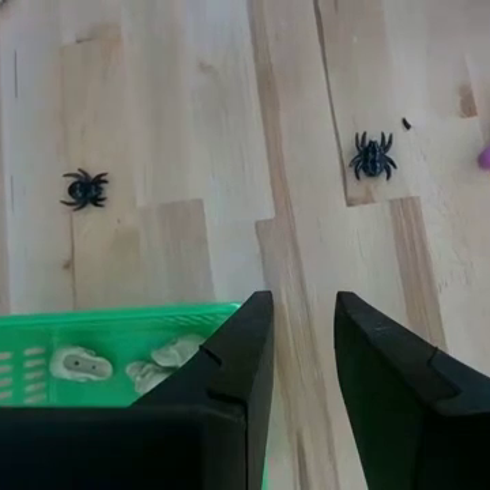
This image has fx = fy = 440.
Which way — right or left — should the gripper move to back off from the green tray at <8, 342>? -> right
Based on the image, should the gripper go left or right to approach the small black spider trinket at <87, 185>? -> left
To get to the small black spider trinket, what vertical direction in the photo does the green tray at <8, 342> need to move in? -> up
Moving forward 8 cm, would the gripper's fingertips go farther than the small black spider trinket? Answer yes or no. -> no
